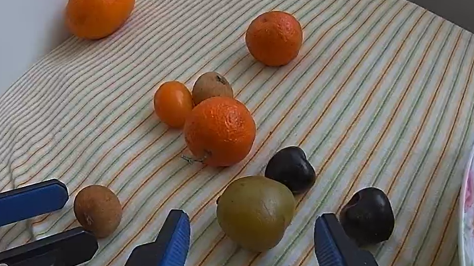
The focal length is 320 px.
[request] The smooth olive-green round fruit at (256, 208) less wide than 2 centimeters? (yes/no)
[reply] No.
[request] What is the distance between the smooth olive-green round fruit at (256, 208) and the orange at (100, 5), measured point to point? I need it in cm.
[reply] Roughly 23.1 centimeters.
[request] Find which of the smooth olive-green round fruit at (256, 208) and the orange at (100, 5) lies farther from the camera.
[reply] The orange.
